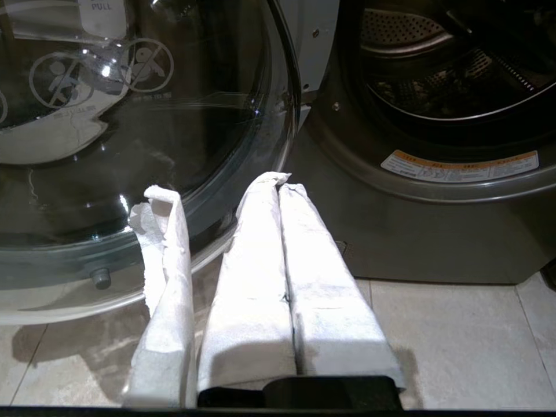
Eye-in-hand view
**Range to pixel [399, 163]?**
Approx. 0.63 m.

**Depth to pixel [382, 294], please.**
Approx. 0.86 m.

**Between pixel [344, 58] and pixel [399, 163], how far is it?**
Approx. 0.21 m.

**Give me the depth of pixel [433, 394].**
Approx. 0.73 m.

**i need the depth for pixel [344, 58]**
Approx. 0.50 m.

